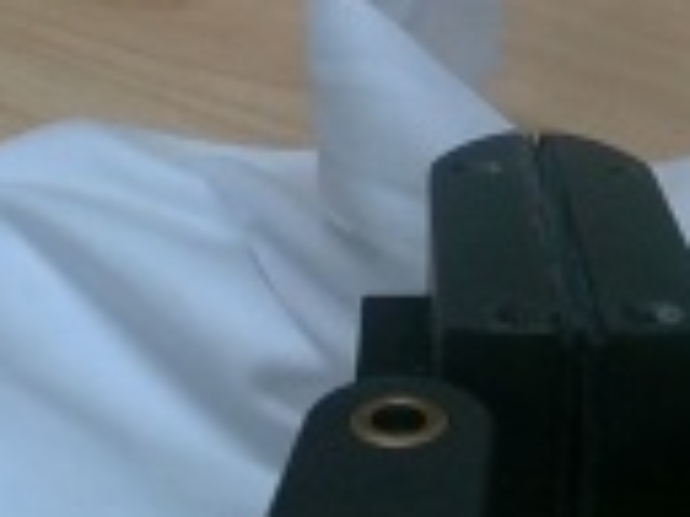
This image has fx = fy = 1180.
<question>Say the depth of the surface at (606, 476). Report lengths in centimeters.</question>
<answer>About 8 cm.</answer>
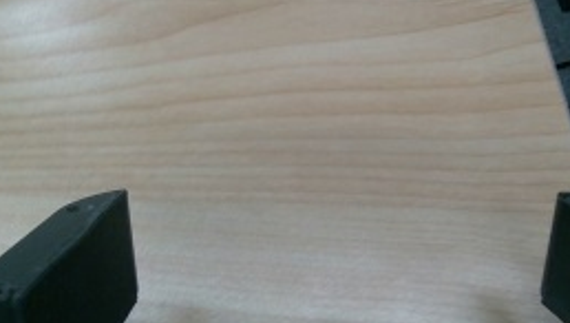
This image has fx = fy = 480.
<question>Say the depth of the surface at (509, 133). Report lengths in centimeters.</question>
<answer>About 14 cm.</answer>
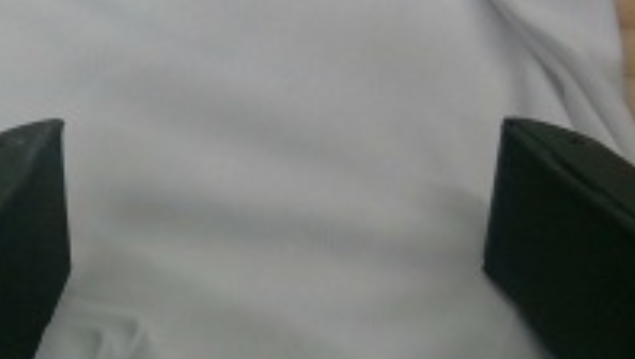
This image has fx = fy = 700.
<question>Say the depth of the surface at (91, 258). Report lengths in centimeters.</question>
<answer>About 11 cm.</answer>
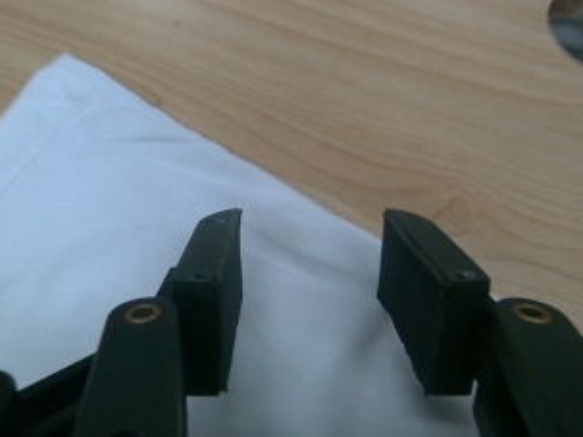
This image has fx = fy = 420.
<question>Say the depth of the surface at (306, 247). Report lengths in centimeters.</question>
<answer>About 13 cm.</answer>
